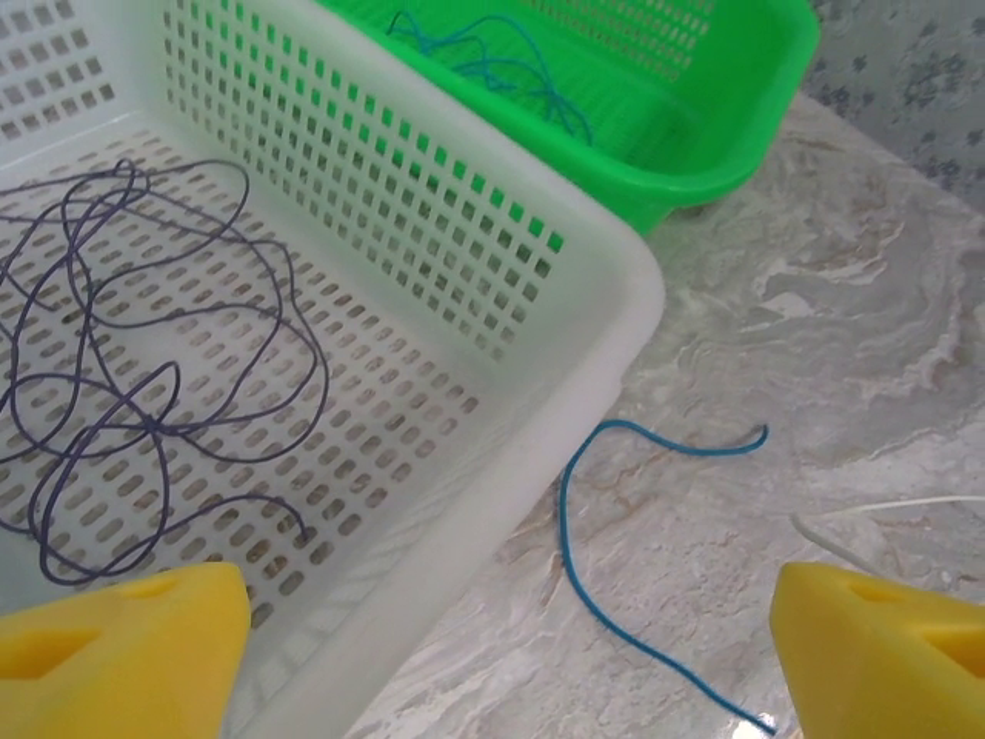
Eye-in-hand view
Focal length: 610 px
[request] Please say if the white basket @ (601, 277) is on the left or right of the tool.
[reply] right
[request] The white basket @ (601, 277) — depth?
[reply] 9.1 inches
